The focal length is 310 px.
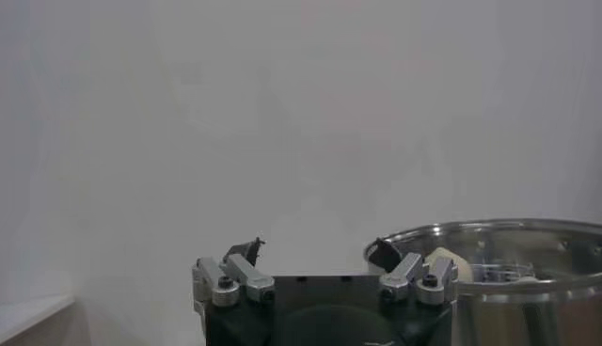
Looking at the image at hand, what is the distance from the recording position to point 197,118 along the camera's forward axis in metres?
0.665

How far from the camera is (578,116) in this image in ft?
2.599

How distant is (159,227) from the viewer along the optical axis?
2.214ft

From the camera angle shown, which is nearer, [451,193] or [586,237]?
[586,237]

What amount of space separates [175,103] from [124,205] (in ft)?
0.803

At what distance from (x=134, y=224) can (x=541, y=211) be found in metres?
0.977

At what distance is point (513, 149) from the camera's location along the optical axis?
2.522 ft

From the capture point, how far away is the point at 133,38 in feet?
2.112

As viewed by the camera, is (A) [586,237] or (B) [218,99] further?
(B) [218,99]

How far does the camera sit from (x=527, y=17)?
0.739 metres

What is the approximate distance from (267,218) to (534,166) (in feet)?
2.232

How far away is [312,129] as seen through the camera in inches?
27.17

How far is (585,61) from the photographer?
30.78 inches

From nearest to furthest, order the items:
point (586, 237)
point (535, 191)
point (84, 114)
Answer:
point (586, 237)
point (84, 114)
point (535, 191)

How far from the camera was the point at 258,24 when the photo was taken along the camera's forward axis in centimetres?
65.9

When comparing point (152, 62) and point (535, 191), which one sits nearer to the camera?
point (152, 62)

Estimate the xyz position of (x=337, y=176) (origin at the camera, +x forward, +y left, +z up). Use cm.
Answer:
(70.4, -8.2, 0.4)

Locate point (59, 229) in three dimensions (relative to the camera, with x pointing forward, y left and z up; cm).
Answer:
(66.0, 51.9, -11.1)

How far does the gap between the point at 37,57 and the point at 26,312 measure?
1.682 feet

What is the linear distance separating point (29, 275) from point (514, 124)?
1.176 m

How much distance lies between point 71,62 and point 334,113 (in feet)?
1.839

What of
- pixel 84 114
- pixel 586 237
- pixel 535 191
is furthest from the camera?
pixel 535 191

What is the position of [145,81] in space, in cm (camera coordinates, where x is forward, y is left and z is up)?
(65.2, 32.9, 20.4)
